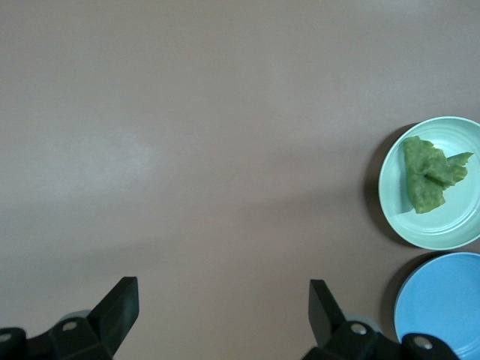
Query: Would the lettuce at pixel column 428, row 173 sit on the left once the photo is rotated through 180 degrees?
Result: Yes
Query: Would the mint plate at pixel column 450, row 226 be right of centre in a horizontally flipped copy of this image?
Result: No
